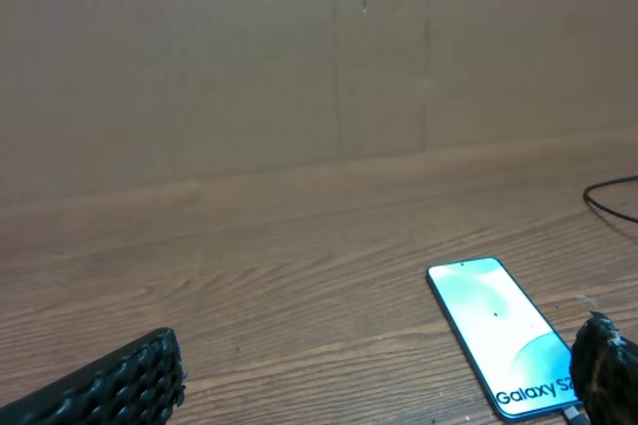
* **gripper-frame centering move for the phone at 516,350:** 11.4 cm to the right; 14.8 cm down
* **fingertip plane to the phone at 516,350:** 14.4 cm
